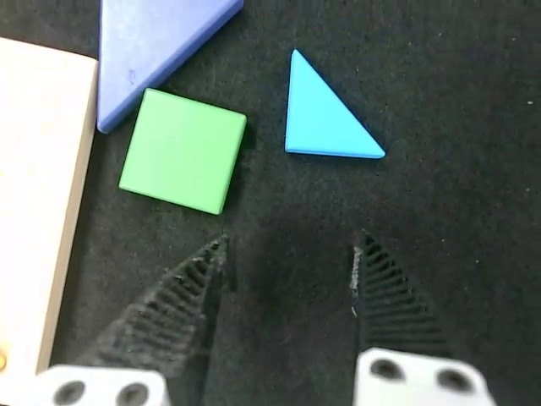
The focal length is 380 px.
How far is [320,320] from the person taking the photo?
0.469 ft

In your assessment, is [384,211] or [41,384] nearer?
[41,384]

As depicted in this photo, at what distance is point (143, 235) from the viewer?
14.2 cm

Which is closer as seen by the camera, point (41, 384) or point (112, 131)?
point (41, 384)

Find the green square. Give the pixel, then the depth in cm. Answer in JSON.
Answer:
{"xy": [184, 150], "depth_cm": 13.7}

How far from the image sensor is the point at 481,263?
144mm

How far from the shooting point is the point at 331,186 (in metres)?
0.143

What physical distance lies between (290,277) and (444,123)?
0.081m

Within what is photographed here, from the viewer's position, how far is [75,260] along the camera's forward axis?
5.59 inches

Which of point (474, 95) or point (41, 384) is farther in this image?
point (474, 95)

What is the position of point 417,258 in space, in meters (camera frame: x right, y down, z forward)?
(0.056, 0.023, 0.143)

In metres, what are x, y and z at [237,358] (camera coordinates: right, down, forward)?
(-0.011, 0.060, 0.143)

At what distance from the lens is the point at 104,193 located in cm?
14.2

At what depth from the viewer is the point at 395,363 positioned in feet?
0.254

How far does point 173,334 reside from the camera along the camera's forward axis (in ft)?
0.290

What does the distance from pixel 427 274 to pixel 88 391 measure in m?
0.118

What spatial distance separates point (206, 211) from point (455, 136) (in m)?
0.096

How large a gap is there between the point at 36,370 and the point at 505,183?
0.185 meters
